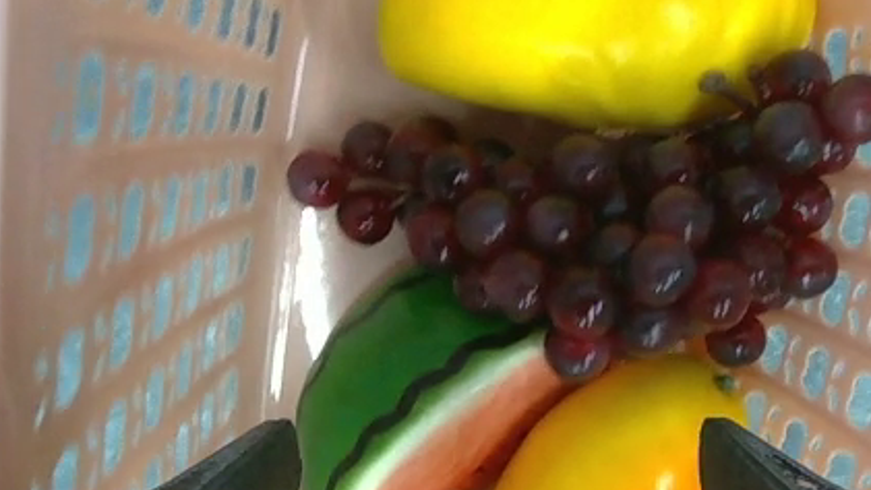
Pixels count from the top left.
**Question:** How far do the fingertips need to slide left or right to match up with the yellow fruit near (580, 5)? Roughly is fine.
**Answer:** Right 22 mm.

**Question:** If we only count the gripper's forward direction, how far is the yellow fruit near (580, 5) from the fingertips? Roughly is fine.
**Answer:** 112 mm.

